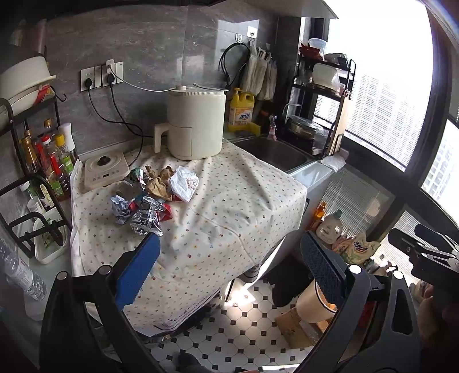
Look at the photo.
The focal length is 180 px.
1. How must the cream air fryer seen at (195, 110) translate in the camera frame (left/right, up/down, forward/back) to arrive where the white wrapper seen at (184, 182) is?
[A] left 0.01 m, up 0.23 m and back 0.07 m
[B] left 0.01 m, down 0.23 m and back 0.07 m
[B] left 0.01 m, down 0.23 m and back 0.07 m
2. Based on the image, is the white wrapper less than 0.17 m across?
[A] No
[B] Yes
[B] Yes
